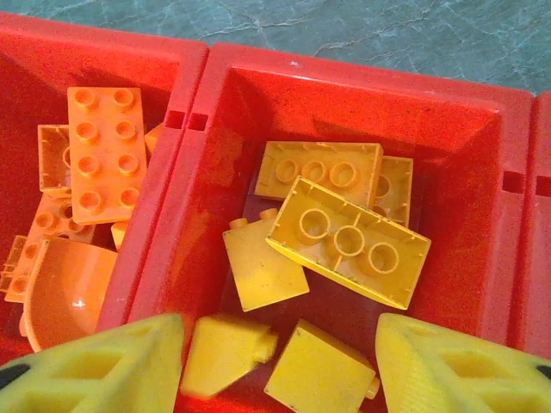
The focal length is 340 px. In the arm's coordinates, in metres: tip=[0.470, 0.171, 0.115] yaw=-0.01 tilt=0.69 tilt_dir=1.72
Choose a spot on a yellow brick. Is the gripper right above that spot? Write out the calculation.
Yellow brick: at (269, 279)
Where the gripper would land: (301, 307)
Offset right in the image ≈ -0.012 m
Offset up in the image ≈ 0.015 m
Image right, in the arm's axes = (cos(yaw), sin(yaw)) = (cos(-0.01), sin(-0.01)) = (1.000, -0.010)
Image up, in the arm's axes = (-sin(yaw), cos(yaw)) = (0.010, 1.000)
Move = offset right × image right + offset up × image up = -0.012 × (1.000, -0.010) + 0.015 × (0.010, 1.000) = (-0.012, 0.015) m
Goal = tip + move = (0.470, 0.171) + (-0.012, 0.015) = (0.458, 0.186) m
Distance to move = √((-0.012)² + 0.015²) = 0.019 m
Lined up (within 0.02 m)? 0.019 < 0.02, so yes
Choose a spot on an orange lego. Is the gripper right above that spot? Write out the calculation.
Orange lego: at (106, 118)
Where the gripper would land: (301, 307)
Offset right in the image ≈ -0.084 m
Offset up in the image ≈ 0.086 m
Image right, in the arm's axes = (cos(yaw), sin(yaw)) = (cos(-0.01), sin(-0.01)) = (1.000, -0.010)
Image up, in the arm's axes = (-sin(yaw), cos(yaw)) = (0.010, 1.000)
Move = offset right × image right + offset up × image up = -0.084 × (1.000, -0.010) + 0.086 × (0.010, 1.000) = (-0.083, 0.087) m
Goal = tip + move = (0.470, 0.171) + (-0.083, 0.087) = (0.387, 0.258) m
Distance to move = √((-0.083)² + 0.087²) = 0.120 m
Lined up (within 0.02 m)? 0.120 ≥ 0.02, so no
